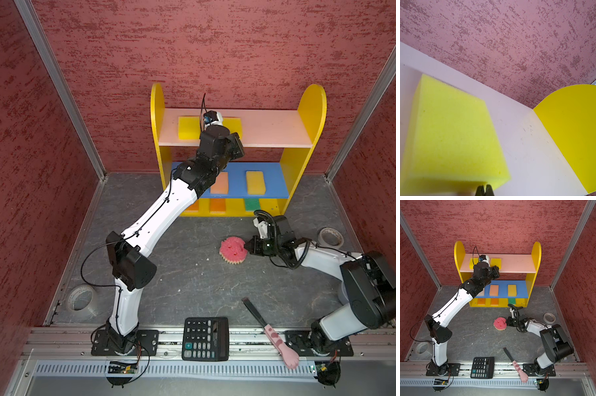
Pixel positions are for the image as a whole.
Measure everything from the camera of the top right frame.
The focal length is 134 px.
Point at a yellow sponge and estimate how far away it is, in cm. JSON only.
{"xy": [452, 138], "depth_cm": 9.5}
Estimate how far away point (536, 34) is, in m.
0.314
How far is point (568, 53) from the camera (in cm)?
38.2
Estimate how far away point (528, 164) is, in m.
0.177
